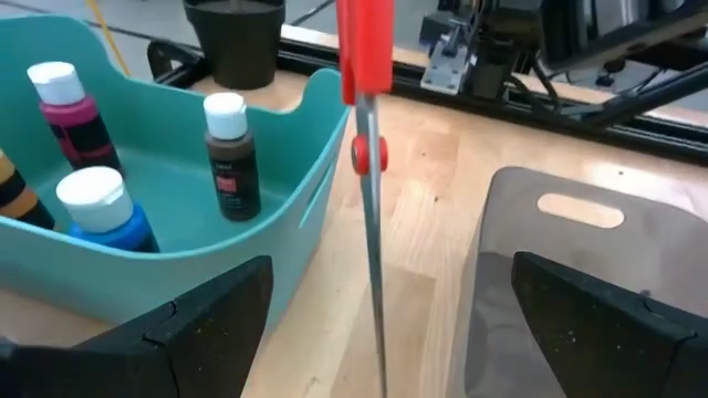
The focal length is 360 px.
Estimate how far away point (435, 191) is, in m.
0.350
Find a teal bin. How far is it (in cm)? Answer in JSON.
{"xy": [102, 281], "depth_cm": 15.0}
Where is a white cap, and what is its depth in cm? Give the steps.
Pixel: (92, 192)
Opposite edges: (81, 169), (110, 229)
Size in pixels = √((110 − 81)² + (229 − 169)²) = 67 px
True size ≈ 3.2 cm
Depth = focal length × true size / size in pixels = 360 × 3.2 / 67 = 17.2 cm
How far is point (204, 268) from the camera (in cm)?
13.5
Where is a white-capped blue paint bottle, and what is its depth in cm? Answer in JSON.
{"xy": [112, 224], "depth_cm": 17.8}
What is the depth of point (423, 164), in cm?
38.1
